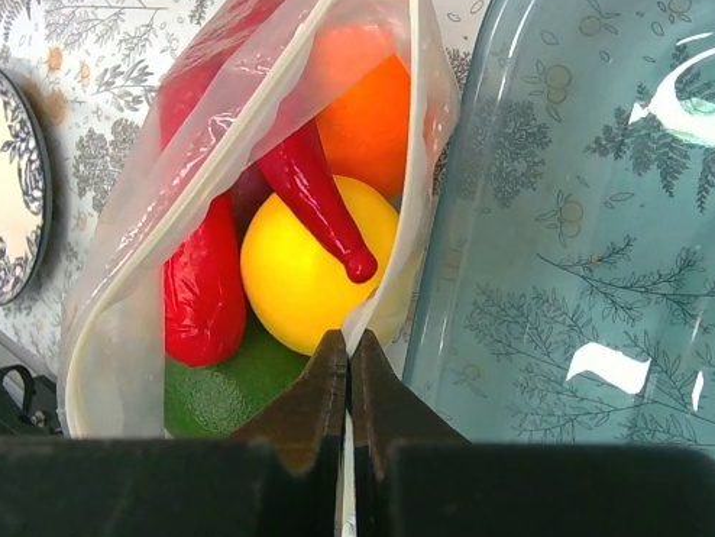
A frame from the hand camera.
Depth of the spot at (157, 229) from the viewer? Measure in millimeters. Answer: 144 mm
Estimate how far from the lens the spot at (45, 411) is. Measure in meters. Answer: 0.508 m
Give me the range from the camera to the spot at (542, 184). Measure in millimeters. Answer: 260 mm
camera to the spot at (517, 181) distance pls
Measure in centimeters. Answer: 26.6 cm
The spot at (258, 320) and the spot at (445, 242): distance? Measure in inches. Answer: 4.4 in
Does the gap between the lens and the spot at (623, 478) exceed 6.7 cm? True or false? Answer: False
